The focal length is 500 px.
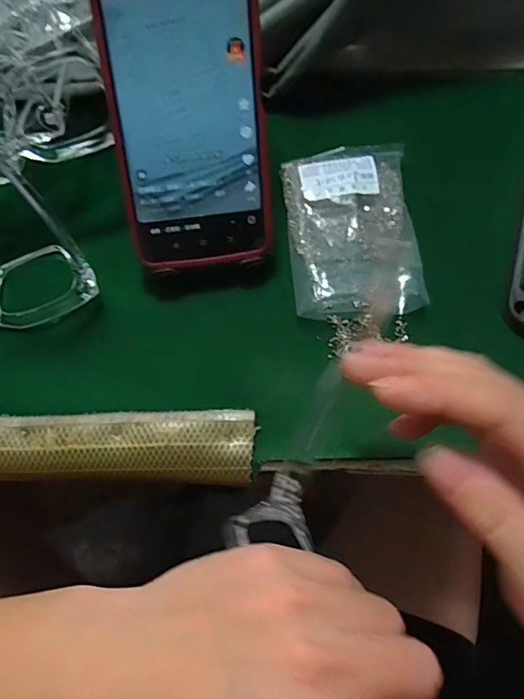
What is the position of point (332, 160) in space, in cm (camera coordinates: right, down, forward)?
(4.4, -11.9, 32.5)

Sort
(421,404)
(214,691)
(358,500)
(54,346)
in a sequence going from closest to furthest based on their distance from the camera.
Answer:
(214,691) → (421,404) → (54,346) → (358,500)

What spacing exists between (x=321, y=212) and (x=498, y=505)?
197 mm

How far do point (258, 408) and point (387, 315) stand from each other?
0.095 metres

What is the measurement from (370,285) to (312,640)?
0.210m

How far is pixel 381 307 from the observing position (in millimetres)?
308

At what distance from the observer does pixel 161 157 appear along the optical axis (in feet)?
0.890

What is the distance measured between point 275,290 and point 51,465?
6.50 inches

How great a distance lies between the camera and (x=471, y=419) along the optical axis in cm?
17.7

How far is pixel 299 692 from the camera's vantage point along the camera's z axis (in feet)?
0.475

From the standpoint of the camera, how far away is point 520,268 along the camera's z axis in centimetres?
31.1

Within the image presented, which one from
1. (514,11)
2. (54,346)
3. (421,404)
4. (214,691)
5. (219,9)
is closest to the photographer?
(214,691)

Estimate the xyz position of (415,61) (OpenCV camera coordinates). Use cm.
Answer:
(10.7, -20.2, 36.7)

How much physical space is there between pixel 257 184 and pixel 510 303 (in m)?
0.164

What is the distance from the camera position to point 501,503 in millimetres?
183

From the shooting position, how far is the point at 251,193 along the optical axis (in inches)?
11.25

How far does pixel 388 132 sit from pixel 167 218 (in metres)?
0.201

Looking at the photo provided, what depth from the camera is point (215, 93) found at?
0.870 feet

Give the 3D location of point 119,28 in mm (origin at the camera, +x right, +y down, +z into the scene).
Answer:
(-70, -157, 246)

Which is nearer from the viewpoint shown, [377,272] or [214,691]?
[214,691]

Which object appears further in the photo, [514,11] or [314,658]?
[514,11]

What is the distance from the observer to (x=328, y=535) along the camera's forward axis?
0.539 meters

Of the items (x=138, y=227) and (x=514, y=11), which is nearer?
(x=138, y=227)
